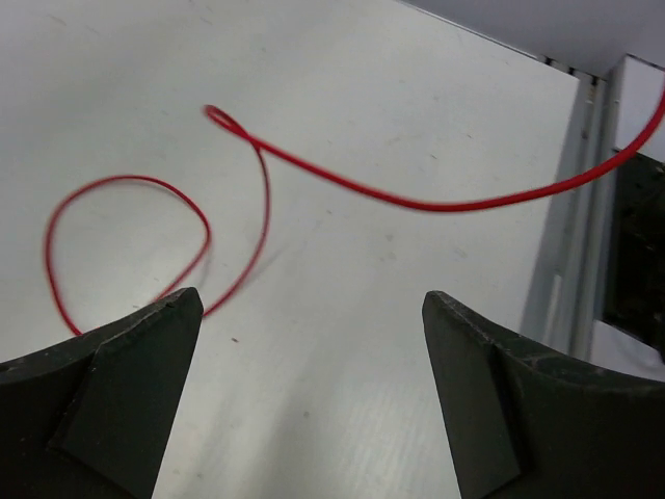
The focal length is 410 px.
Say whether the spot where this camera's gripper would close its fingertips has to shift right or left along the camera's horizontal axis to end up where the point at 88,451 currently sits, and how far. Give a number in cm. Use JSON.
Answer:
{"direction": "left", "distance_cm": 4.3}

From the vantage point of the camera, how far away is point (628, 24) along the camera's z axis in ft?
1.534

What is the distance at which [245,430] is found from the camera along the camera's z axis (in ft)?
0.706

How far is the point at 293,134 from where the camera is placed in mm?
339

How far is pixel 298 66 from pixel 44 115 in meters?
0.219

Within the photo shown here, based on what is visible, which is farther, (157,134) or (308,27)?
(308,27)

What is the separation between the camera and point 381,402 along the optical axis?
234 millimetres

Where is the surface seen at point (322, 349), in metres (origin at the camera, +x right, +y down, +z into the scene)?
(-0.001, 0.058, 0.245)

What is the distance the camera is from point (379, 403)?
0.767 ft

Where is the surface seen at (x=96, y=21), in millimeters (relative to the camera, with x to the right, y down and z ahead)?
(-214, -217, 378)

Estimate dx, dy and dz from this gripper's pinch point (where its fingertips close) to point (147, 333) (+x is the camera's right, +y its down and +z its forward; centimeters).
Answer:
(-4.2, 0.4, -4.2)

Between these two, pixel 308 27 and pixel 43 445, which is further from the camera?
pixel 308 27

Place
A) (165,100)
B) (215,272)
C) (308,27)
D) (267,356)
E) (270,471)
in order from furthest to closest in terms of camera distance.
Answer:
(308,27) > (165,100) > (215,272) > (267,356) > (270,471)

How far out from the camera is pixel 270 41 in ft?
1.328

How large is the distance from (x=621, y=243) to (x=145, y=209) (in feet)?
1.197

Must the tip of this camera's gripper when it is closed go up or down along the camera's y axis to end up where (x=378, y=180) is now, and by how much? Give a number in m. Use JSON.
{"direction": "up", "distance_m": 0.075}

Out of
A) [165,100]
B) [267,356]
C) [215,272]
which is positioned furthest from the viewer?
[165,100]

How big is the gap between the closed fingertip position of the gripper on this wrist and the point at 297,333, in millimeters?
105

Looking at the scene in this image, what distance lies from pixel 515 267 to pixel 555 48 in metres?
0.371

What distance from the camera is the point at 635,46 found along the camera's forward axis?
18.94 inches

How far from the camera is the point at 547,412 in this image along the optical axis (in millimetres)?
66

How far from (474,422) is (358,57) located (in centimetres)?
39.6

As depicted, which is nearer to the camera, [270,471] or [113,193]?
[270,471]

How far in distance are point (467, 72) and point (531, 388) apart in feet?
1.425

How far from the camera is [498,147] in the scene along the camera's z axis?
37.3 centimetres

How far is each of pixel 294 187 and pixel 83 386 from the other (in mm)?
242

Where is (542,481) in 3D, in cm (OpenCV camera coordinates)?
(3.9, 4.0, 7.1)
